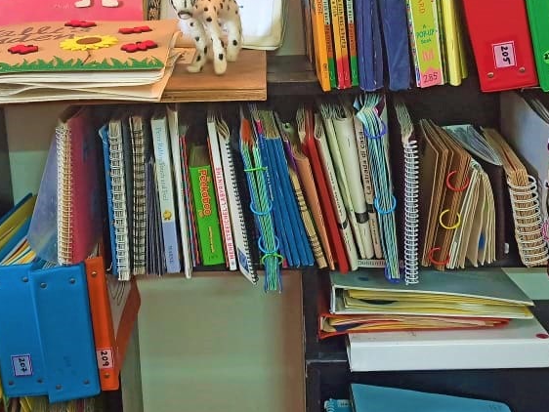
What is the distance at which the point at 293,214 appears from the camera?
54.0 inches

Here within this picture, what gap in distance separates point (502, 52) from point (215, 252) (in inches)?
22.7

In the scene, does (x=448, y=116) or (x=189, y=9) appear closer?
(x=189, y=9)

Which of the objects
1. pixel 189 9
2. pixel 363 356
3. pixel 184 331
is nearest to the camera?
pixel 189 9

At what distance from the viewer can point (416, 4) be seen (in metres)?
1.24

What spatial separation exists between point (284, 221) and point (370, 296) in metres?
0.22

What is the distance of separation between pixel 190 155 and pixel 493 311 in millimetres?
603

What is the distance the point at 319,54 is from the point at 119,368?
678 mm

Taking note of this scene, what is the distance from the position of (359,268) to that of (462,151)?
284mm

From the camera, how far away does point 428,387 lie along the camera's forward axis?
5.74 ft

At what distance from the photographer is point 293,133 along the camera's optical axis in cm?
140

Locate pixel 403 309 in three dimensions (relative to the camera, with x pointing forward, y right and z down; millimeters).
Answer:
(1452, 226, 178)

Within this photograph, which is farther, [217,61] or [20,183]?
[20,183]

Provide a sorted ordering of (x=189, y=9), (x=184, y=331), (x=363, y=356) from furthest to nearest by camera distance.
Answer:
1. (x=184, y=331)
2. (x=363, y=356)
3. (x=189, y=9)

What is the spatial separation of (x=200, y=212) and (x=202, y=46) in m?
0.29

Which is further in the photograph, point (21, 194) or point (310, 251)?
point (21, 194)

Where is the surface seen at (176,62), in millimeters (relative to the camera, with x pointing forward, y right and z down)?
(1329, -164, -239)

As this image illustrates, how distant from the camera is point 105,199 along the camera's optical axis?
1.47 meters

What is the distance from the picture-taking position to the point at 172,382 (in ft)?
5.99

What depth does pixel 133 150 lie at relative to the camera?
1.34m

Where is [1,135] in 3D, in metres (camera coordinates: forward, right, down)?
(1.58, -0.54, -0.14)

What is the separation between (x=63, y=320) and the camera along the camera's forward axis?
1394 mm

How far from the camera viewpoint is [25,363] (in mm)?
1428
